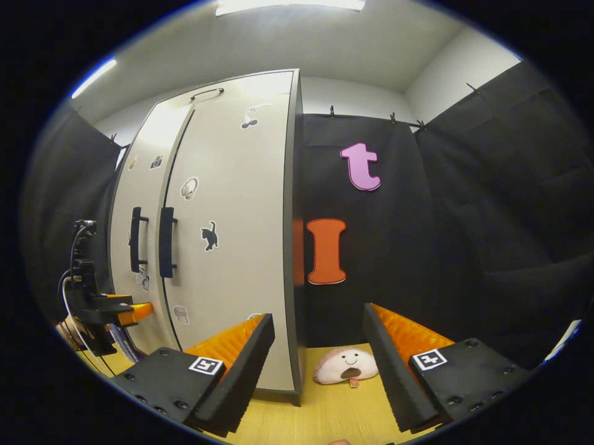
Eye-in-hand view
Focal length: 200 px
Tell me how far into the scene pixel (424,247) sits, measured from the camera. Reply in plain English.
The camera sees pixel (424,247) at a depth of 79.6 cm.
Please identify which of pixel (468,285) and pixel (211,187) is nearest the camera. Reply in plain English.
Looking at pixel (468,285) and pixel (211,187), the camera sits closer to pixel (211,187).
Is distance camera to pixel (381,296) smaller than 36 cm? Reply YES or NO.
NO
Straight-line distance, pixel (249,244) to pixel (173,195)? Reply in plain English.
The vector from pixel (249,244) to pixel (173,195) has a length of 20.2 cm.
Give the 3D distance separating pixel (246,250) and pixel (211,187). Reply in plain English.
Pixel (246,250) and pixel (211,187) are 14.7 cm apart.
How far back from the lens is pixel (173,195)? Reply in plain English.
Pixel (173,195) has a depth from the camera of 33.8 cm.
